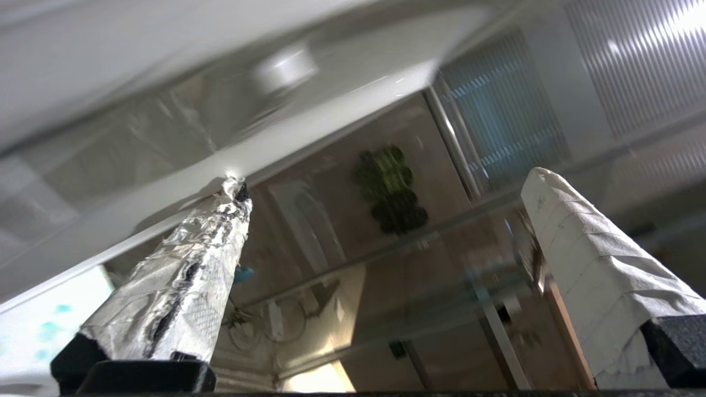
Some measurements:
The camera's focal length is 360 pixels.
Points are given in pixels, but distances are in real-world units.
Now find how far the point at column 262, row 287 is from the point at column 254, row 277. 27 mm
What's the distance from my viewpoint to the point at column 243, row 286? Close to 771 mm.
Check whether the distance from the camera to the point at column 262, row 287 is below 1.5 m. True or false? True
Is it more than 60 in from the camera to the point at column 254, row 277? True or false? False
